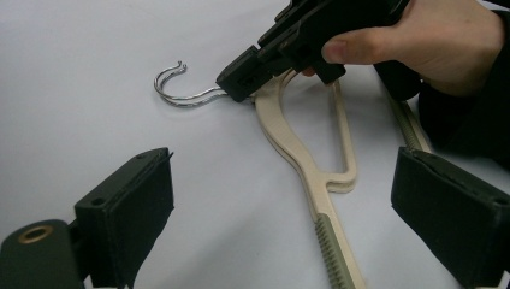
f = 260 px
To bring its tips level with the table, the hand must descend 5.0 centimeters.
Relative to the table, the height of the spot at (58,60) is 0.0 centimeters.
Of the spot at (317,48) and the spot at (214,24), the spot at (214,24) is lower.
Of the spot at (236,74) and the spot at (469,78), the spot at (469,78) is higher.
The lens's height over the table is 14.0 centimeters.
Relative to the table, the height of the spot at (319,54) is 5.1 centimeters.
